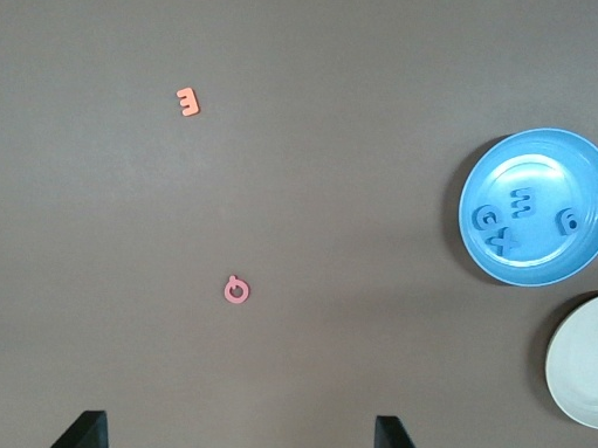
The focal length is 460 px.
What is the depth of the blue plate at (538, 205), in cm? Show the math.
Real size ≈ 19.9 cm
Edges: (480, 265), (597, 148)
Apparent size = √((597 − 480)² + (265 − 148)²) = 165 px
Distance = focal length × real size ÷ apparent size = 460 × 19.9 ÷ 165 = 55.5 cm
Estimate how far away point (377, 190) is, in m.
0.594
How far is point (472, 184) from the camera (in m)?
0.579
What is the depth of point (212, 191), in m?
0.599
